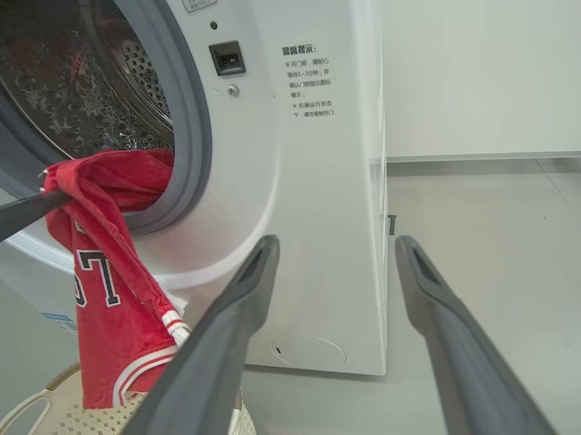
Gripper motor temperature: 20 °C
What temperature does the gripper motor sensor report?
20 °C
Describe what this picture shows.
A red jersey hangs from the open door of a white front-loading washing machine, held by a dark gripper above a cream basket.
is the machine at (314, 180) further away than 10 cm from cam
Yes.
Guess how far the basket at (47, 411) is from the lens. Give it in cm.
35.4
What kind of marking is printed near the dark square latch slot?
Dark Chinese text
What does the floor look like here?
Smooth and pale grey
